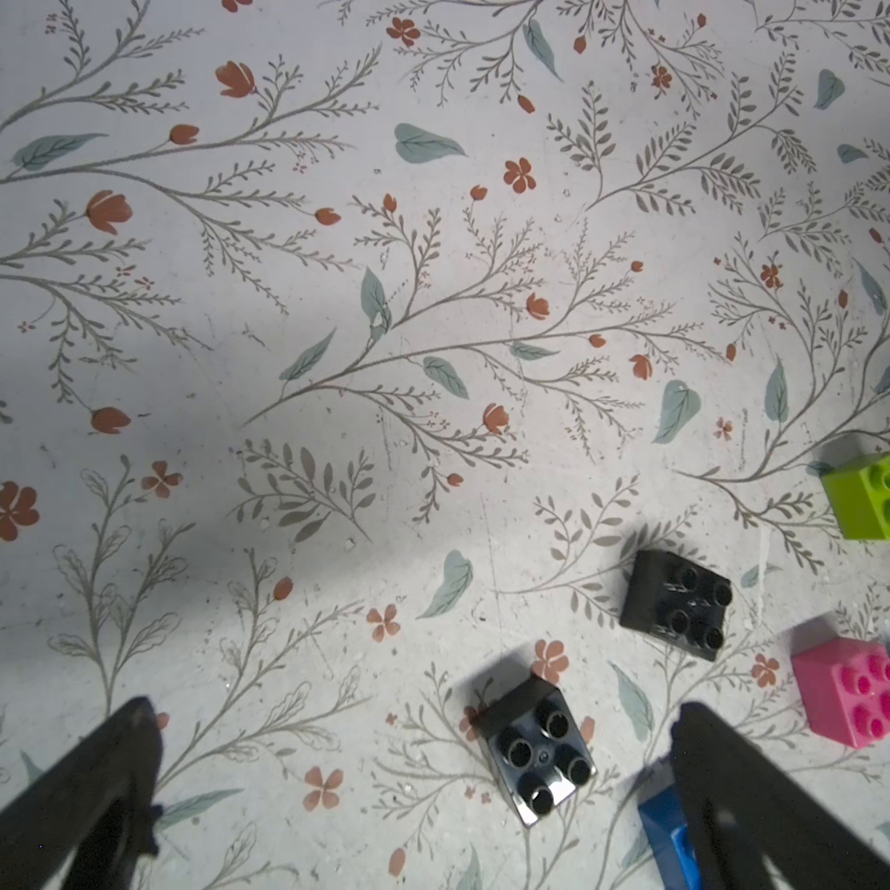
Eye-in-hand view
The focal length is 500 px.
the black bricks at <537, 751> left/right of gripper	right
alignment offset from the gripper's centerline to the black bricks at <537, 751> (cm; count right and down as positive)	3.7, 7.8
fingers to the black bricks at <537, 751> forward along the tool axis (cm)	4.6
